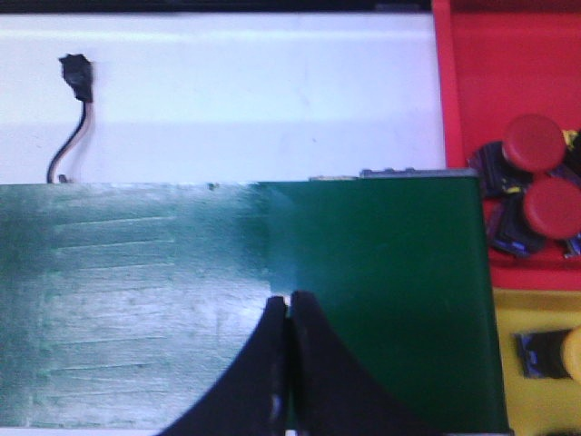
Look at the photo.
Input: Along the viewing direction, how far away is pixel 76,23?
A: 16 inches
B: 9 inches
Output: A
Input: Along the viewing direction, how far away is pixel 546,69?
A: 11 inches
B: 15 inches
Output: B
Input: Along the viewing direction, how far away is the red tray at 508,74?
A: 43 inches
B: 15 inches
C: 25 inches
Output: B
Input: Along the viewing direction, how far away is the yellow tray at 517,400?
A: 34 inches
B: 12 inches
C: 20 inches
Output: B
Input: Along the viewing direction, how far away is pixel 284,202?
A: 11 inches
B: 18 inches
C: 7 inches
Output: A
Input: Along the viewing direction, how far away is pixel 444,246?
A: 5 inches
B: 2 inches
C: 11 inches
D: 1 inch
Output: C
